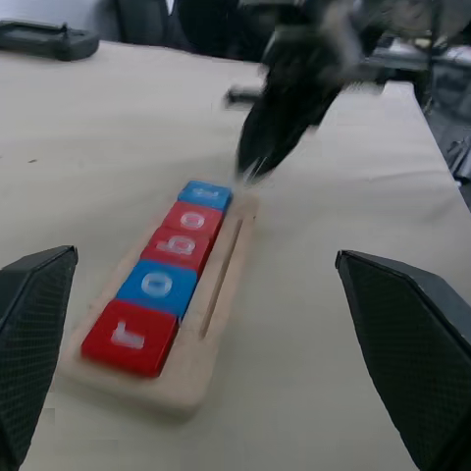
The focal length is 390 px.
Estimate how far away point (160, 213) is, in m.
0.259
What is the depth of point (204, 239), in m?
0.214
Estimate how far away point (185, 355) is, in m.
0.158
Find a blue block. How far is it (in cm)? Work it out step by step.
Location: (159, 287)
Opposite edges: (129, 275), (190, 296)
Span in pixels = sqrt((190 - 129)**2 + (296 - 275)**2) = 65 px
True span ~ 3.1 cm
Distance = focal length * true span / span in pixels = 390 * 3.1 / 65 = 18.6 cm
